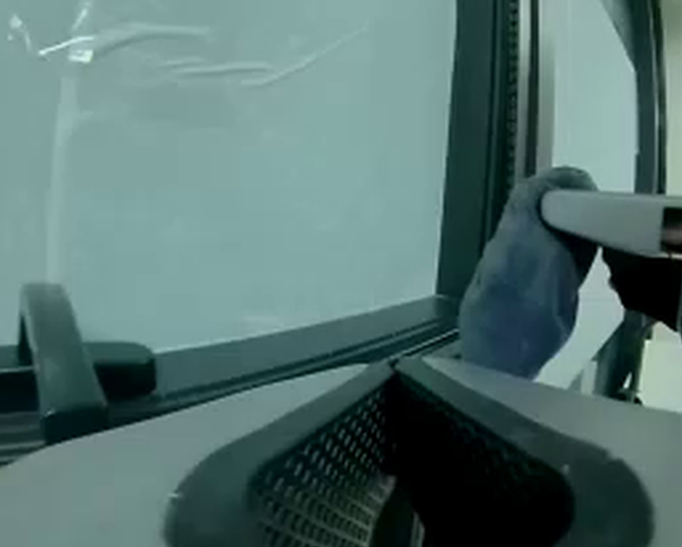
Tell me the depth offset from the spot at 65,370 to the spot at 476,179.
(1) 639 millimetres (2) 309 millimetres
(2)
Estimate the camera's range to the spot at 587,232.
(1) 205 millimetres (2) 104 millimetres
(1)
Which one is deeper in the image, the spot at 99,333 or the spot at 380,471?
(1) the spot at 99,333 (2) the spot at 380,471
(1)
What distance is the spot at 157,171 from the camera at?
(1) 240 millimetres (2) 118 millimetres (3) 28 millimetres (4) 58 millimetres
(1)
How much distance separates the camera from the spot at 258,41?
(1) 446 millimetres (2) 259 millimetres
(2)
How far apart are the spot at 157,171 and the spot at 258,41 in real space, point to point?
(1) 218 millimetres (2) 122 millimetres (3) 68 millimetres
(2)
